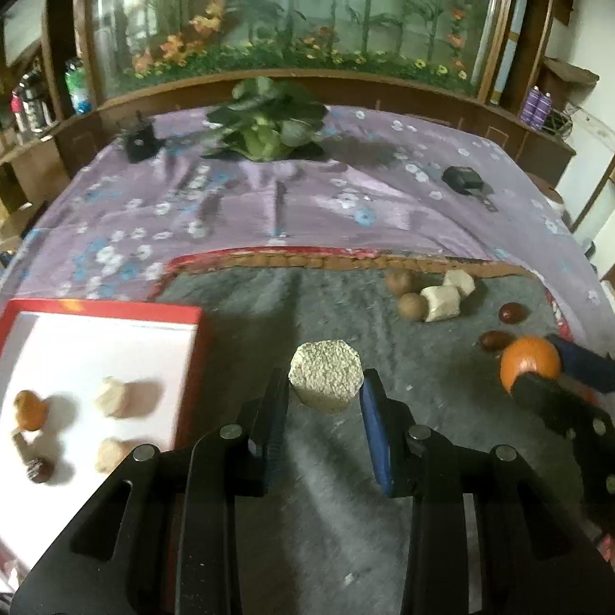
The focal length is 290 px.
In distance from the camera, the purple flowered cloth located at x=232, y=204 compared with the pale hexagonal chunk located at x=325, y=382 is farther.
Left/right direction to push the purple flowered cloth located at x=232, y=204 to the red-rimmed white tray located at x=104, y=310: left.
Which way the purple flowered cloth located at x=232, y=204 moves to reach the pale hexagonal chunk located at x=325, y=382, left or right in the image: right.
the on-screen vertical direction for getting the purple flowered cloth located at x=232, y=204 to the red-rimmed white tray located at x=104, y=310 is down
